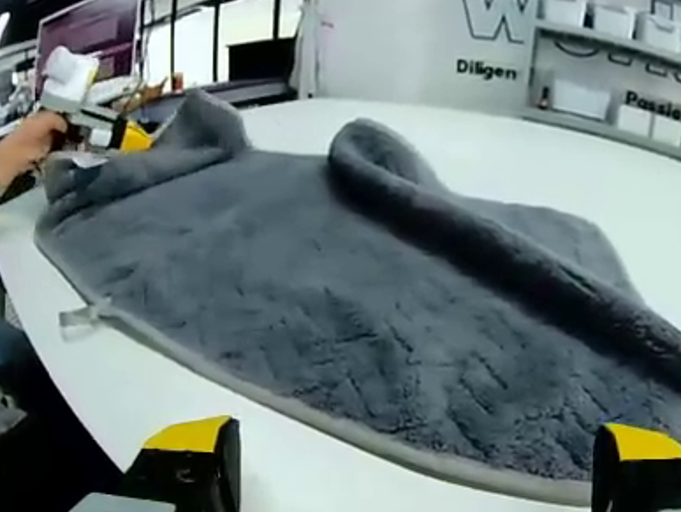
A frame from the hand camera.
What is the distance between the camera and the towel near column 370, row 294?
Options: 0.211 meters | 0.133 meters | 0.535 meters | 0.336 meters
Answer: 0.211 meters
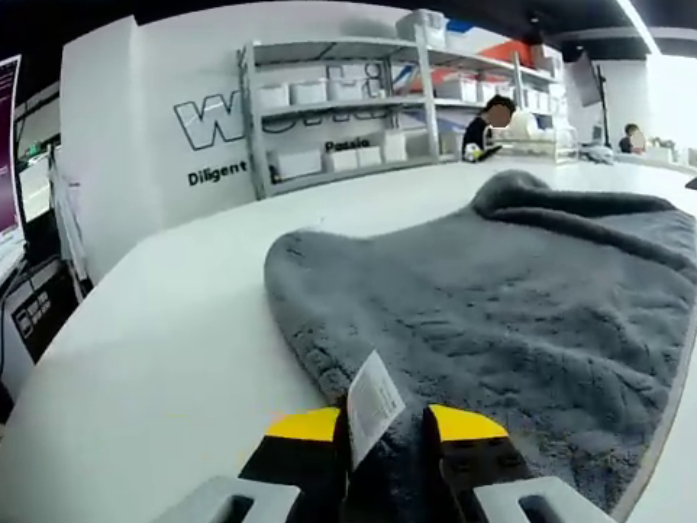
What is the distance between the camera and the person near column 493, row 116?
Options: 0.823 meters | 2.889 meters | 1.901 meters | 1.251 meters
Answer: 1.901 meters
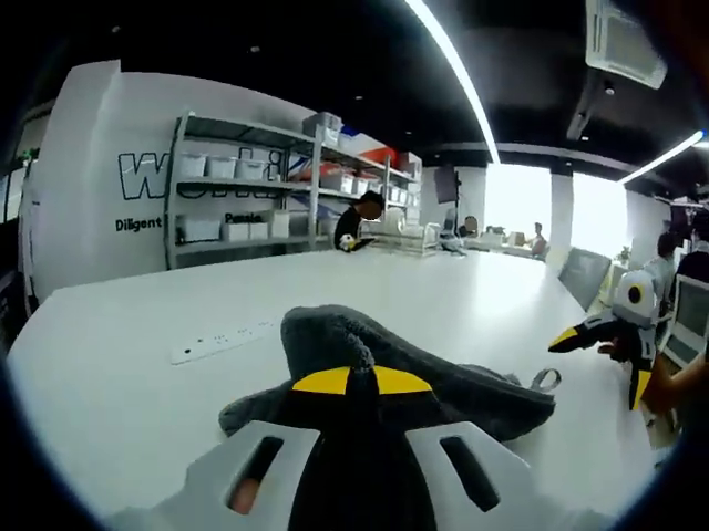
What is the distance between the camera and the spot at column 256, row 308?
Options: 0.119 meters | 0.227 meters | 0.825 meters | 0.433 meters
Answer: 0.433 meters
